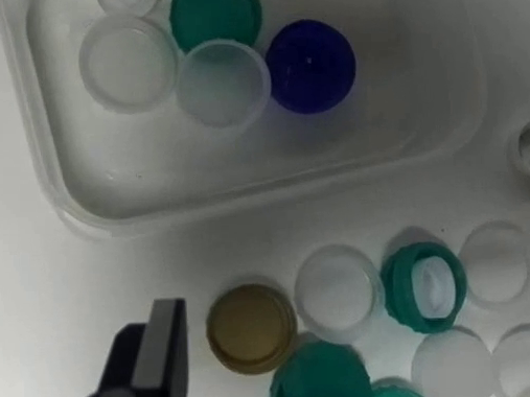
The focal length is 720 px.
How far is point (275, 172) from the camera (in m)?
0.326
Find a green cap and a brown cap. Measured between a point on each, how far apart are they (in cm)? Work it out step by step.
Green cap: at (214, 3), depth ≈ 31.0 cm
Brown cap: at (251, 317), depth ≈ 31.8 cm
Offset across the image ≈ 13.8 cm
Depth offset = 31.8 − 31.0 = 0.8 cm
Total distance = √(offset across the image² + depth offset²) = √(13.8² + 0.8²) = 13.8 cm
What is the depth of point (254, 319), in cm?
31.8
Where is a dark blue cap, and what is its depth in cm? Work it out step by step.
Position in the image: (312, 61)
Opposite edges: (304, 20), (319, 112)
Apparent size = √((319 − 304)² + (112 − 20)²) = 93 px
True size ≈ 4.1 cm
Depth = focal length × true size / apparent size = 720 × 4.1 / 93 = 31.7 cm
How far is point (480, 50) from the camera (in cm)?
34.6
